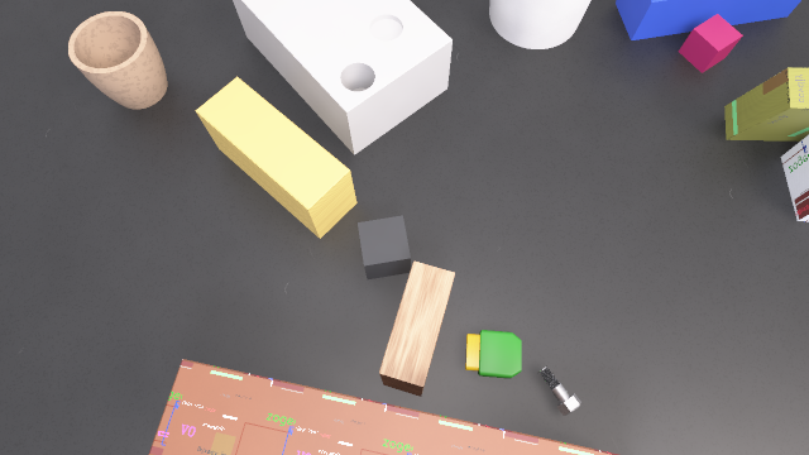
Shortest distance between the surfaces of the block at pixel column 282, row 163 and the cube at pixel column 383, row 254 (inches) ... 0.8
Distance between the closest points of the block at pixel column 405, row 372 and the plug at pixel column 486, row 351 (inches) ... 0.7
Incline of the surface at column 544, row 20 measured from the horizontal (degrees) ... 86
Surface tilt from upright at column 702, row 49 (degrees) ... 0
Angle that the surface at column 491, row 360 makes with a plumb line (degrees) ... 90
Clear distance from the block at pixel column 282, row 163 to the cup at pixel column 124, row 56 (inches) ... 2.4
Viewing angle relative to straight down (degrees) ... 22
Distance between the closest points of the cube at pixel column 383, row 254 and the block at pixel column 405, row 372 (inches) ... 0.4
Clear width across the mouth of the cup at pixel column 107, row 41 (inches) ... 1.8
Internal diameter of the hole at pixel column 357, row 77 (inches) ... 0.9
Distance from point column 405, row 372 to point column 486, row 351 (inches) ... 2.8
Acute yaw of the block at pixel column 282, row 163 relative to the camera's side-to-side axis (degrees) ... 42
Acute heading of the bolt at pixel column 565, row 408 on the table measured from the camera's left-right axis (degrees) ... 56
